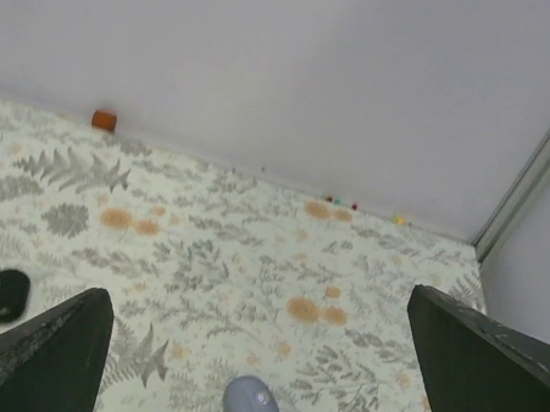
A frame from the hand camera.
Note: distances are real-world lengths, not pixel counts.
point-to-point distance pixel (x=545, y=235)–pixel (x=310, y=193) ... 33.7 cm
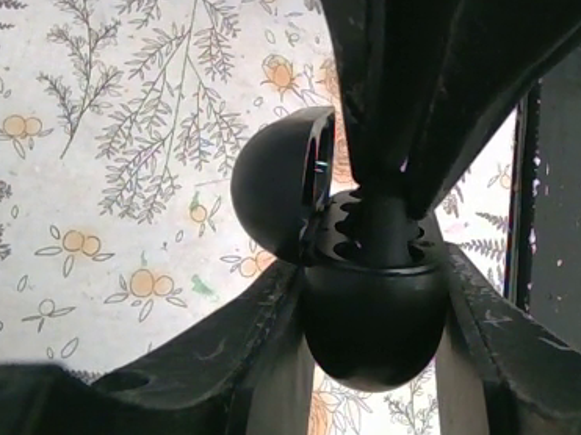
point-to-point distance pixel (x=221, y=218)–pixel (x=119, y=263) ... 5.3 cm
